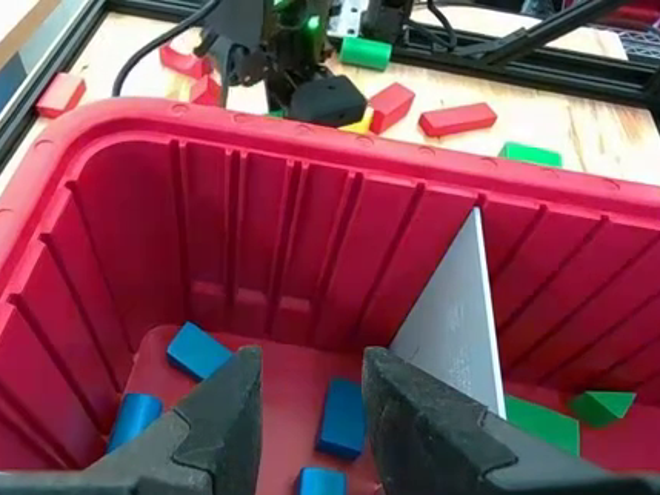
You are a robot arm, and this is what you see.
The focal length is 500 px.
<question>how far forward must the claw go to be level with the green block at (537, 420)
Measure in centimetres.</question>
<answer>21.1</answer>
<question>If you want to line up with the small blue cylindrical block at (142, 406), is it a left or a right move?</question>
<answer>left</answer>
<question>what in-plane offset gets the end effector aligned with the green block at (537, 420) in the wrist cam view
Measure in centimetres. Positive means left and up.</question>
<answer>-18.8, -16.5</answer>
<question>How far does the TCP still need to travel forward to reach the level of the small blue cylindrical block at (142, 406)? Measure in centimetres.</question>
<answer>19.3</answer>
<question>How much should the hand move up or down, in its own frame, to line up with the small blue cylindrical block at (142, 406)? Measure in centimetres. Use signs: + is up.</question>
<answer>-14.1</answer>
